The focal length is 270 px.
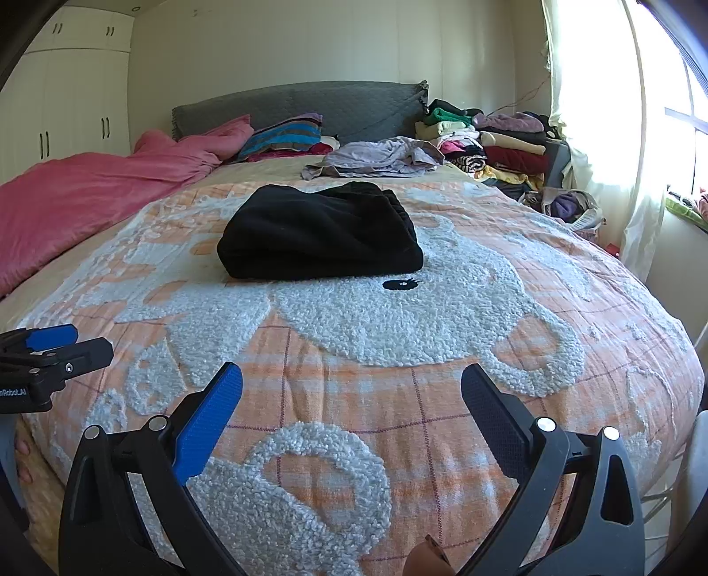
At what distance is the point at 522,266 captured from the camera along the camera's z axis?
259 mm

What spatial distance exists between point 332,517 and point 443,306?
0.552 ft

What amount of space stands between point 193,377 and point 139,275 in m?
0.227

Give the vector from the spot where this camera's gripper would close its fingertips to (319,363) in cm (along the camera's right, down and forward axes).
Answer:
(-2.2, 0.9, 3.7)

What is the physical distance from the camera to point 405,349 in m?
0.175

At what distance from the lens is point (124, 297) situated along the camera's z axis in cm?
22.7

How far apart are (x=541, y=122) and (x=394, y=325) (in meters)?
2.162

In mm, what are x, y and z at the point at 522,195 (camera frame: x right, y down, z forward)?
(1049, -586, 1356)

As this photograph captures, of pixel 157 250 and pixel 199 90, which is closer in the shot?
pixel 157 250

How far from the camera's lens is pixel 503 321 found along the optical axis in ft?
0.621

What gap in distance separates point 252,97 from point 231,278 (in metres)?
2.214

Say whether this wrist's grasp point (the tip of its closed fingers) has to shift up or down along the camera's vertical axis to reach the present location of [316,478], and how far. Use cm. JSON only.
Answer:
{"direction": "down", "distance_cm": 5.7}

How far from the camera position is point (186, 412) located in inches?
2.74

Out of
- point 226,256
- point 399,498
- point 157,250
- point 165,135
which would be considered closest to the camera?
point 399,498

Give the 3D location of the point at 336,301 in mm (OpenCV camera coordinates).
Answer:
(-12, 8, 213)

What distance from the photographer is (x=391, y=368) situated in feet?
0.535

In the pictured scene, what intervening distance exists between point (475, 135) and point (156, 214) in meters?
1.760

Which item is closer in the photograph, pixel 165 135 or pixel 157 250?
pixel 157 250

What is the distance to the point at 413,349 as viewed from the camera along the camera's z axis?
174mm

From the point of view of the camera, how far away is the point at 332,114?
174.6cm

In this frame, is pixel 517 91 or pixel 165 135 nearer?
pixel 165 135

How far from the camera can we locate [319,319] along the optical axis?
0.642 ft

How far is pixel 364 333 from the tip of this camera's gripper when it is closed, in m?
0.058

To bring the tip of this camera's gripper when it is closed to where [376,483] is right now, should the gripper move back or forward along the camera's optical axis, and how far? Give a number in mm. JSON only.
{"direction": "back", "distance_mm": 20}

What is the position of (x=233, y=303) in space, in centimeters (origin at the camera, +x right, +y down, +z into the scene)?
(-9.8, 1.0, 21.1)

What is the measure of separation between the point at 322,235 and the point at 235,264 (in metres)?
0.089

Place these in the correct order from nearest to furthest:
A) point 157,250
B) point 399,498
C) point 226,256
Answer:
point 399,498 < point 226,256 < point 157,250
